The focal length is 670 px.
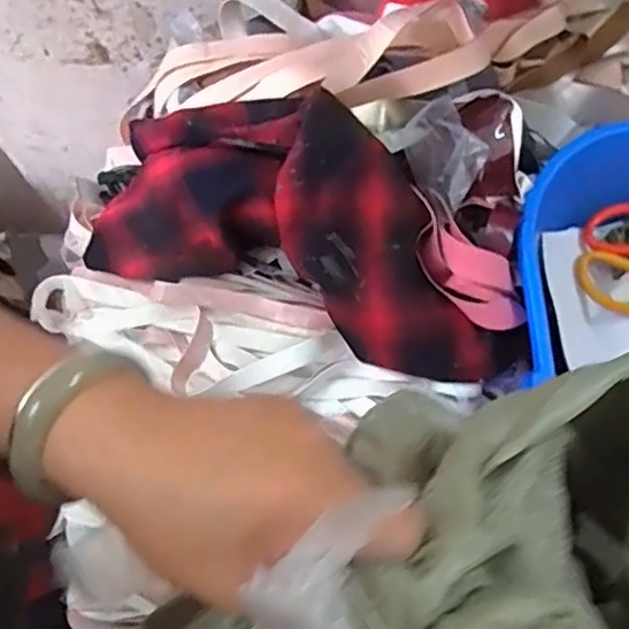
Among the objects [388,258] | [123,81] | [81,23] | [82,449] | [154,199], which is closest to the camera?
[82,449]

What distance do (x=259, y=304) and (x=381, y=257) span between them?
0.428 ft

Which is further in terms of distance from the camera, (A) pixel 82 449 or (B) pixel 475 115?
(B) pixel 475 115

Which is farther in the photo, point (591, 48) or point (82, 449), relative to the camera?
point (591, 48)

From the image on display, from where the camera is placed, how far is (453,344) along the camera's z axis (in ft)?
1.833

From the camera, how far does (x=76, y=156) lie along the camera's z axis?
38.78 inches

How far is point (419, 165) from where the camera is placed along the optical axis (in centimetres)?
58.4

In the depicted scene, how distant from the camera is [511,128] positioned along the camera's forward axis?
57.3 centimetres

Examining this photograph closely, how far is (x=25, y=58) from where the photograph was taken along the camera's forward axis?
76.7 cm

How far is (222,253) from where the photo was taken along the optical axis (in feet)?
2.019

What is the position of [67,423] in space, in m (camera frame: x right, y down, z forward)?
(-0.097, 0.043, 0.266)

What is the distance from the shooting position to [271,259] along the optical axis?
64.3cm

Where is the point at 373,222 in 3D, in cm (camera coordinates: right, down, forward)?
(4.7, -7.4, 54.2)

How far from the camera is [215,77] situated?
63.7 centimetres

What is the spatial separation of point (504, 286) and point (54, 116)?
63.9 centimetres

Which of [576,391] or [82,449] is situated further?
[576,391]

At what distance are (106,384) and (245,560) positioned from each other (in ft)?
0.299

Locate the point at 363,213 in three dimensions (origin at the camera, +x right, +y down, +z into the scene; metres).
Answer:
(0.040, -0.081, 0.540)

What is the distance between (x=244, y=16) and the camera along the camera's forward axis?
26.16 inches

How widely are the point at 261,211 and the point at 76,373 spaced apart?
1.084 ft

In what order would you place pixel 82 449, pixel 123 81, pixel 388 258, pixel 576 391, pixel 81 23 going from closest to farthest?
pixel 82 449, pixel 576 391, pixel 388 258, pixel 81 23, pixel 123 81

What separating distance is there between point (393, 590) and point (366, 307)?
0.327 metres

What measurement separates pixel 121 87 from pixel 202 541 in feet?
2.380
